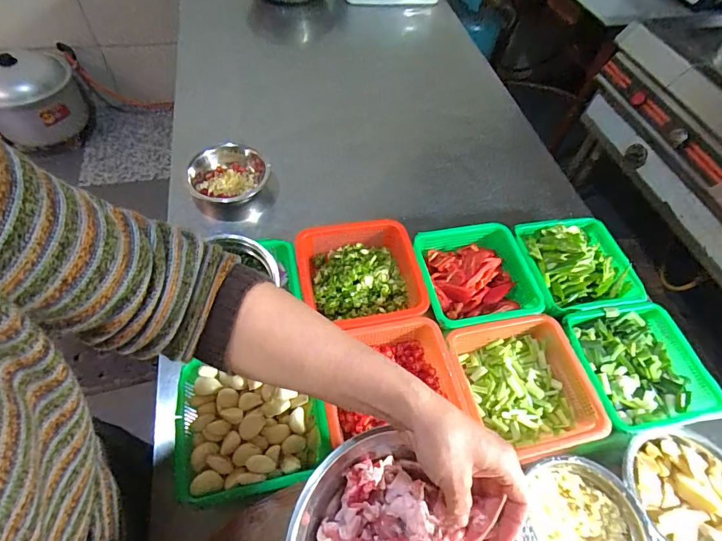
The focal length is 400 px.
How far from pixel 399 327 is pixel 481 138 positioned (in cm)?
59.5

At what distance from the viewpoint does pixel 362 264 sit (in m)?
0.625

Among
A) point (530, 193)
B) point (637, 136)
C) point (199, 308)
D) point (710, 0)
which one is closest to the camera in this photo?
point (199, 308)

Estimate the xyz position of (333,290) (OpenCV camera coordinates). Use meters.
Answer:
(-0.041, 0.031, 0.612)

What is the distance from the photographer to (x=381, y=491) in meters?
0.421

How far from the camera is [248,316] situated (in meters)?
0.319

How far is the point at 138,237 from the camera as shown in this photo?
28.1 centimetres

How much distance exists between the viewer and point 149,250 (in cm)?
28.6

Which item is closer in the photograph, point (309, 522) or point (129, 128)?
point (309, 522)

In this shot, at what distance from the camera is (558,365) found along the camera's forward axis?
57.8 centimetres

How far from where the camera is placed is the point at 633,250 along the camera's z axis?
174.6cm

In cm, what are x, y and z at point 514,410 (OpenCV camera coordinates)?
(20.5, 18.7, 53.7)

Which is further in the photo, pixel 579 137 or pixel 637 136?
pixel 579 137

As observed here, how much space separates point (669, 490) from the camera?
0.499m

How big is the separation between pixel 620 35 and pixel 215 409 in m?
1.693

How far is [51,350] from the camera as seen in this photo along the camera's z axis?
0.809 ft

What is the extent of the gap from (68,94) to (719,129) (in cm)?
241.5

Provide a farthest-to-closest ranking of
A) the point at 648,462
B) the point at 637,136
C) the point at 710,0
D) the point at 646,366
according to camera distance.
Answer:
the point at 710,0 > the point at 637,136 > the point at 646,366 > the point at 648,462

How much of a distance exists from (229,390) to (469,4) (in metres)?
2.131

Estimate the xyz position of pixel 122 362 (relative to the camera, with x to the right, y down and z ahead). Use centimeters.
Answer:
(-75.4, 29.2, 127.4)

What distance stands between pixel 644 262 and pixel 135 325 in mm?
1983

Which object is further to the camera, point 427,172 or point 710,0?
point 710,0

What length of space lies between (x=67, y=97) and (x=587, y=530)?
7.348ft
